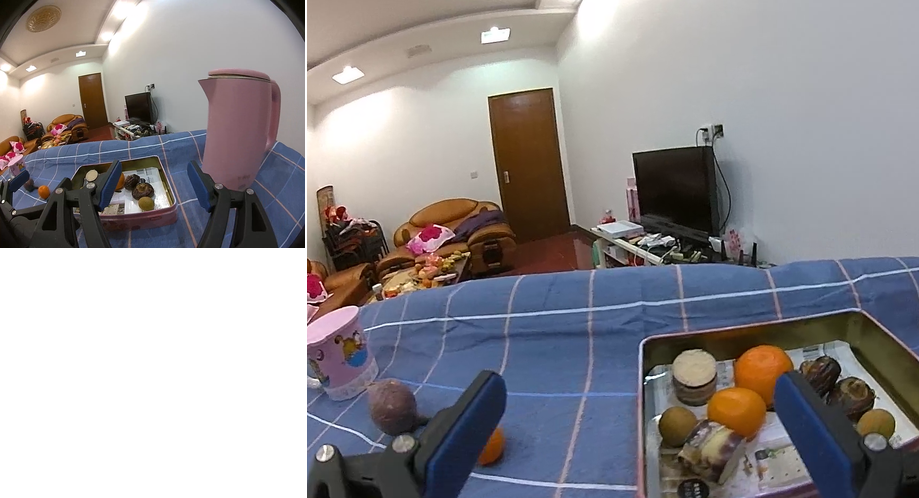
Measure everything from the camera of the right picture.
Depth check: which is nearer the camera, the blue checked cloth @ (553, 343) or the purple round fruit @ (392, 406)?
purple round fruit
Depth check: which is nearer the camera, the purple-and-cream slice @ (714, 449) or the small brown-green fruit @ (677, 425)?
purple-and-cream slice
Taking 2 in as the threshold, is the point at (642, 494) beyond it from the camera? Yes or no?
Yes.
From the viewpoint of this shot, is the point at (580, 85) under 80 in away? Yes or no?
No.
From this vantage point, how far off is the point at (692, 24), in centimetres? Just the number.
148.8
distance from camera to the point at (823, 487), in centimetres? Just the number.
5.3
